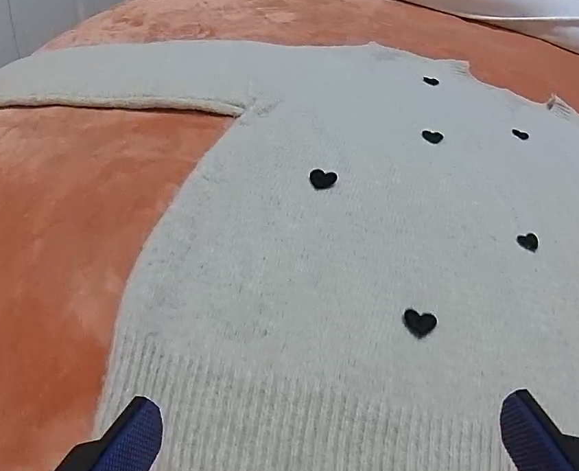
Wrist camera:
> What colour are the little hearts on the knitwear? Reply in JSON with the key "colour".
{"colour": "black"}
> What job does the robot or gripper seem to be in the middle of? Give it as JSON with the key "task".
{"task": "handling a garment laid out flat, possibly to fold it"}
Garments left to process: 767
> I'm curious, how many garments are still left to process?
There are 767 garments left to process.
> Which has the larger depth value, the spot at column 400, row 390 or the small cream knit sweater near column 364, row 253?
The small cream knit sweater near column 364, row 253 is the farther one.
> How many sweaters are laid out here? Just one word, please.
One
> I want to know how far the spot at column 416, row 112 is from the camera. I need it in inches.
Maybe 15.8 inches.
